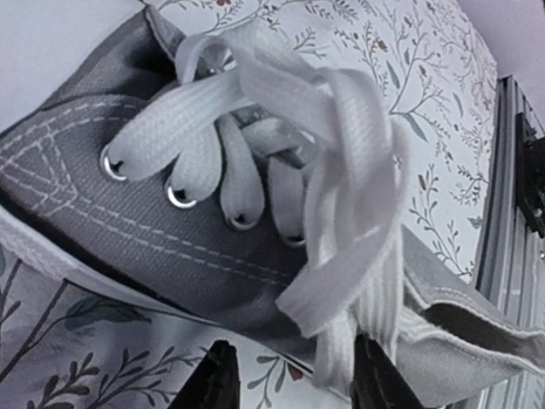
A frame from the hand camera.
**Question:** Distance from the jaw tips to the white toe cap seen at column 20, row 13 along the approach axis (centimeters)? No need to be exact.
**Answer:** Approx. 2 cm.

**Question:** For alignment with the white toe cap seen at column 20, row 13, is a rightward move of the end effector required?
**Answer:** No.

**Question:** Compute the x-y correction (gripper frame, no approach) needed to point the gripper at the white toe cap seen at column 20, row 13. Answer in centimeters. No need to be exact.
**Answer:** Left 7 cm, up 8 cm.

